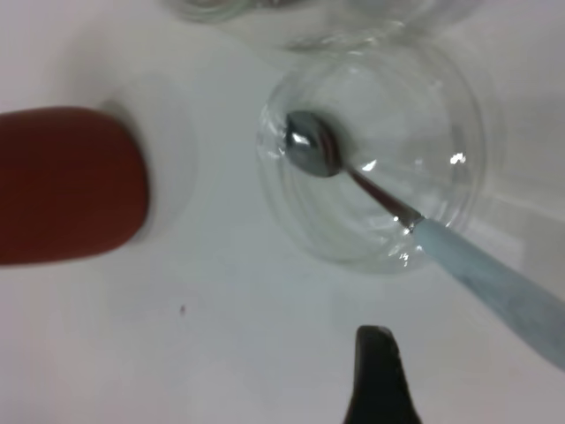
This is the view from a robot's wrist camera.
Operator: Say whether pixel column 449, row 162 sits closer to the lens than pixel column 332, row 226 does.
Robot: Yes
Operator: How far is pixel column 282, row 394 from me, looking through this camera? Round it.
Robot: About 27cm
Operator: How far off is pixel column 389, row 212 from whoever took this picture? Round it.
Robot: About 20cm
Operator: I want to know how far pixel column 440, row 283 is from the camera. Round it.
Robot: About 20cm
Operator: Work out how far pixel column 284, row 18 is from the camera's viewpoint. Round it.
Robot: About 22cm
Operator: camera to pixel column 289, row 193 distance pls
Round it.
Robot: About 24cm
